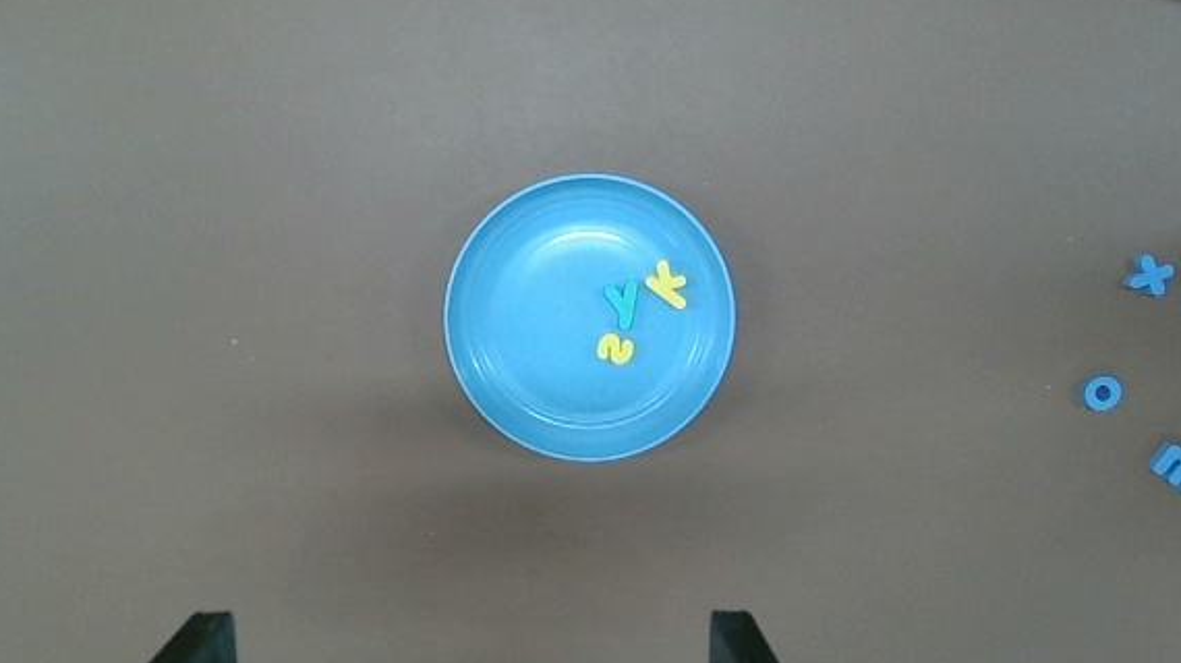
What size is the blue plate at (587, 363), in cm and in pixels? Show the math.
Real size ≈ 19.7 cm
Edge pixels: (461, 253), (718, 382)
Apparent size = sqrt((718 - 461)^2 + (382 - 253)^2) = 288 px
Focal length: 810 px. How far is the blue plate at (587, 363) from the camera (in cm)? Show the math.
Depth = focal length * real size / apparent size = 810 * 19.7 / 288 = 55.4 cm
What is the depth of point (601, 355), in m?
0.566
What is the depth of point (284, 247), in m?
0.575
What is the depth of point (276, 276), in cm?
57.8
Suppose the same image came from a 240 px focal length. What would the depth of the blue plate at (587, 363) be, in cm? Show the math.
Depth = focal length * real size / apparent size = 240 * 19.7 / 288 = 16.4 cm
